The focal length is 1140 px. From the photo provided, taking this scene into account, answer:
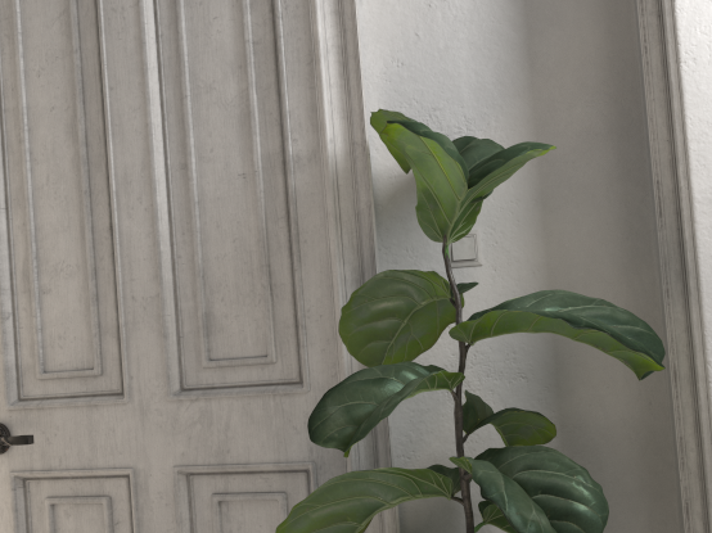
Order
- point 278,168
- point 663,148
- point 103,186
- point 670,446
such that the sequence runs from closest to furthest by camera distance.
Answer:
1. point 663,148
2. point 670,446
3. point 278,168
4. point 103,186

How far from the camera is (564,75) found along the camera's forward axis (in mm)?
2516

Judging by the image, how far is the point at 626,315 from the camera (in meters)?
2.09

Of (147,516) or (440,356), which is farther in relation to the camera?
(147,516)

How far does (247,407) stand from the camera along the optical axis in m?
2.63

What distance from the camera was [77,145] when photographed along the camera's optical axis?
2.88 m

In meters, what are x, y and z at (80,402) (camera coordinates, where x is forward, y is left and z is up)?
(2.84, 0.67, -0.33)

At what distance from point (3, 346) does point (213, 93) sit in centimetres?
86

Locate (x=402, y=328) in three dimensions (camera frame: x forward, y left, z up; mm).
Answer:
(2358, -98, -128)

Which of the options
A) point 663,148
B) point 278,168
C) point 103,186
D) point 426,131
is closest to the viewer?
point 426,131

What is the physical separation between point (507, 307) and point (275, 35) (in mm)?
920

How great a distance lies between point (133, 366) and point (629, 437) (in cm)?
118

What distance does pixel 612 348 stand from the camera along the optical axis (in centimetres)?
203

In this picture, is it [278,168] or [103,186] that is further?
[103,186]

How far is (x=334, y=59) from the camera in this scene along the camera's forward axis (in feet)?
8.34

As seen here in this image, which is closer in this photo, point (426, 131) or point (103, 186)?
point (426, 131)

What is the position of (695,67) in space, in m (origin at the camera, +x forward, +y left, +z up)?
(2.14, -0.65, 0.38)

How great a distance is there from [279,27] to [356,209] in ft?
1.50

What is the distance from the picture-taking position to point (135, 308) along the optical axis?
2.77 meters

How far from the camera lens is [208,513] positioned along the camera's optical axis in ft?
8.85

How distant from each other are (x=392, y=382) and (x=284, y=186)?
72 centimetres

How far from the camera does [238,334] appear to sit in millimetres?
2670

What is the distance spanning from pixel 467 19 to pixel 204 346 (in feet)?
3.16
